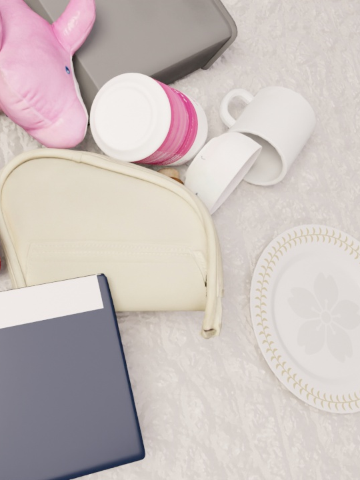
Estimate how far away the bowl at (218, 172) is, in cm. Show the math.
Edges: (248, 136), (198, 197)
Real size ≈ 9.4 cm
Apparent size = sqrt((248 - 198)^2 + (197 - 136)^2) = 79 px
Focal length ≈ 610 px
Distance from the camera = focal length * real size / apparent size = 610 * 9.4 / 79 = 72.6 cm
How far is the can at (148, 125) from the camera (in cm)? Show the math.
Edges: (89, 119), (207, 120)
Real size ≈ 13.0 cm
Apparent size = sqrt((207 - 89)^2 + (120 - 119)^2) = 118 px
Distance from the camera = focal length * real size / apparent size = 610 * 13.0 / 118 = 67.2 cm
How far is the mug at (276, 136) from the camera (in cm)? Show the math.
Edges: (267, 87), (267, 186)
Real size ≈ 12.7 cm
Apparent size = 186 - 87 = 99 px
Distance from the camera = focal length * real size / apparent size = 610 * 12.7 / 99 = 78.3 cm
